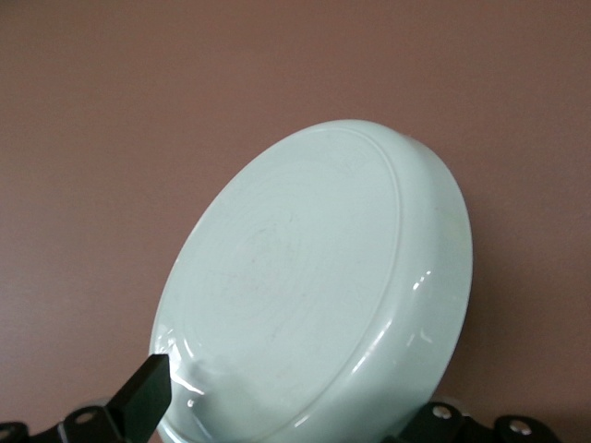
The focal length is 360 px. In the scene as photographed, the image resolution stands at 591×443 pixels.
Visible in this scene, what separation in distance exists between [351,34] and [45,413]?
0.348 metres

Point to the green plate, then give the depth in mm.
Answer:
(314, 276), 132 mm

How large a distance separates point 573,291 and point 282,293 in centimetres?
14.5

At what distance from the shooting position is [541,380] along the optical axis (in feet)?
0.551

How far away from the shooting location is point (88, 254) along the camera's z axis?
28.0cm

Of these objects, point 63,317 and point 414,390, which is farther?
point 63,317

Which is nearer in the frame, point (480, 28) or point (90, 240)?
point (480, 28)

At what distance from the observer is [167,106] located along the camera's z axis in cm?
29.2

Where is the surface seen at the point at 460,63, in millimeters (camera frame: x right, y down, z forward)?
(101, -101, 221)

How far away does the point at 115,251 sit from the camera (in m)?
0.271

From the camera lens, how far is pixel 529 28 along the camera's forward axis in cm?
21.3

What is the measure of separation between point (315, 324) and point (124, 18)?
36.2 centimetres

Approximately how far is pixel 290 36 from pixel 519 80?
16.0 centimetres

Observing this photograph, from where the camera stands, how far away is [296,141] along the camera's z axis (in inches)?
6.80

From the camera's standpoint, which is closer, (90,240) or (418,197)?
(418,197)

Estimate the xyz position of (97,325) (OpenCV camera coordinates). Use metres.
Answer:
(-0.147, 0.073, 0.260)

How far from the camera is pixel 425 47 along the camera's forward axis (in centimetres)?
23.1

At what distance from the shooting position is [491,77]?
0.212m
